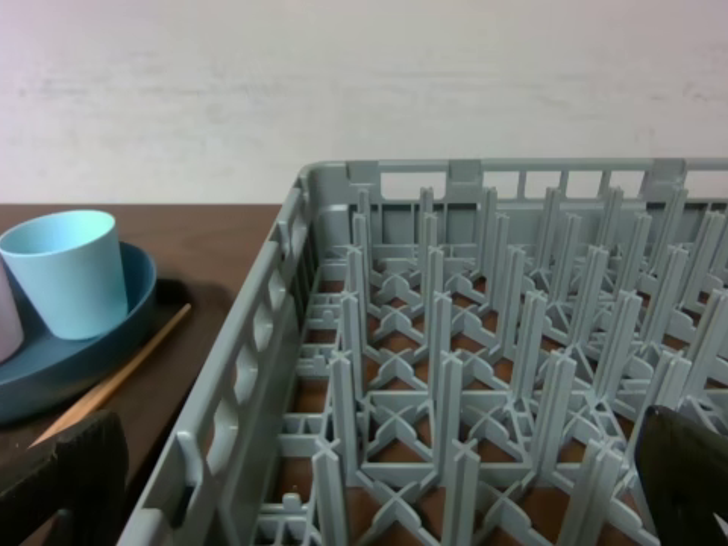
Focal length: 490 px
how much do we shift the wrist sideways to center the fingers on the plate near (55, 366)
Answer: 8.1 in left
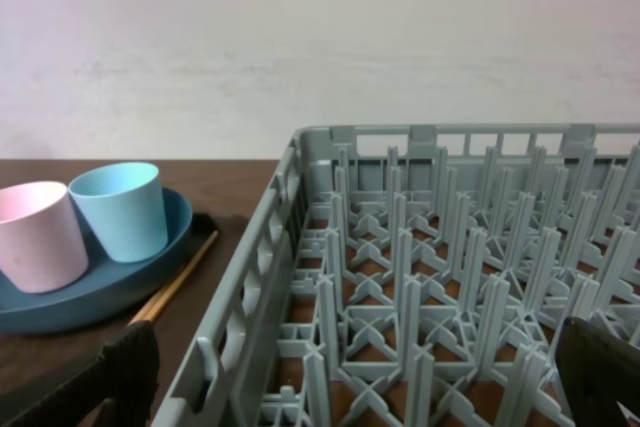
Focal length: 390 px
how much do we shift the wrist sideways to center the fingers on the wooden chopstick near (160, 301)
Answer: 7.0 in left
